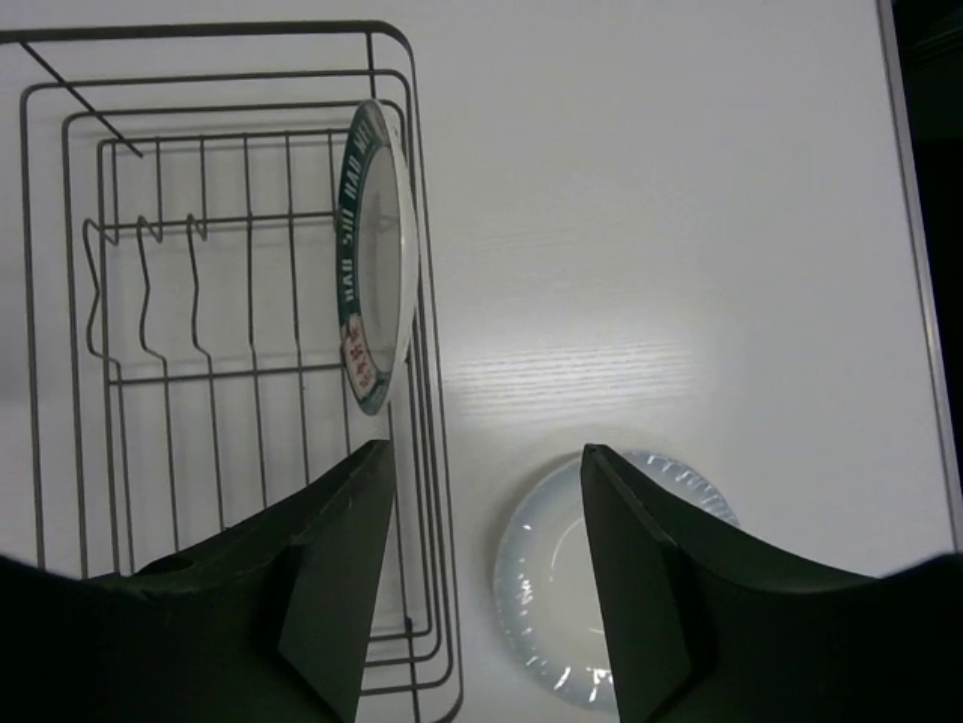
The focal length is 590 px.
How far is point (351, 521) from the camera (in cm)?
10.5
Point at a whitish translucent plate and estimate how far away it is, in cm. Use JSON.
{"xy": [546, 598], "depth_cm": 43.7}
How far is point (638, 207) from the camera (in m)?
0.46
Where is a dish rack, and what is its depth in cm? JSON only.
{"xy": [185, 395], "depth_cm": 42.3}
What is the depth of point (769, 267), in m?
0.47
